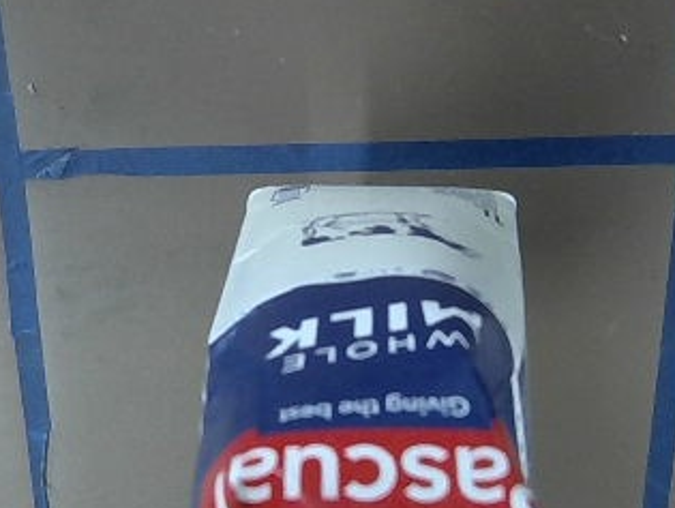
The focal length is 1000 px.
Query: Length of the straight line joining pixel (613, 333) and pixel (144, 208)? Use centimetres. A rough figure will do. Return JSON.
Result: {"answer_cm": 18}
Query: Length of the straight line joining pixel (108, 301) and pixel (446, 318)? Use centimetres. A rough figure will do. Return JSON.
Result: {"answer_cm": 22}
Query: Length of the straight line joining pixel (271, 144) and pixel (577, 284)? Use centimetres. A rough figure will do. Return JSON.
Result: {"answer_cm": 12}
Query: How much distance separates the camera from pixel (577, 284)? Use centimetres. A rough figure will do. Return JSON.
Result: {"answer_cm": 36}
